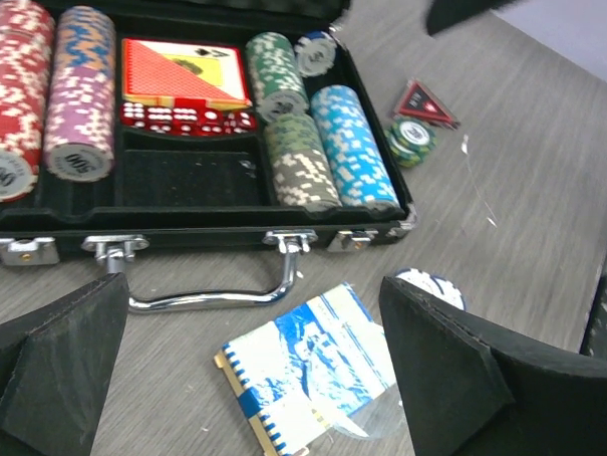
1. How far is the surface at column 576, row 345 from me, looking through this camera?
Roughly 33.7 cm from the viewpoint.
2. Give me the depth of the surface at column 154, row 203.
Approximately 28.0 cm.
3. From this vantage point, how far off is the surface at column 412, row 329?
Close to 12.3 cm.
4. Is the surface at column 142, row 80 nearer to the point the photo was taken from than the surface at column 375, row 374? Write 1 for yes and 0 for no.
0
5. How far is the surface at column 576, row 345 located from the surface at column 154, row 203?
About 32.1 cm.
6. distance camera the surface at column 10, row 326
Estimated at 9.2 cm.
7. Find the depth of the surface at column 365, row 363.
24.8 cm, roughly.
